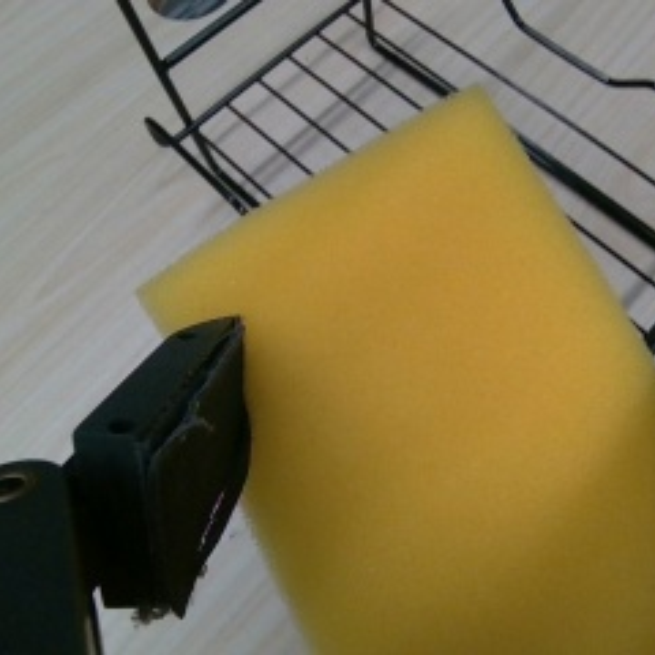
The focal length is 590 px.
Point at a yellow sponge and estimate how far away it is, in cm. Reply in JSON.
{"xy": [478, 525], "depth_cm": 8.8}
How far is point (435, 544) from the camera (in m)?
0.088
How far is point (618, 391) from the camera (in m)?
0.092
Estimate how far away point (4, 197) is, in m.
0.278
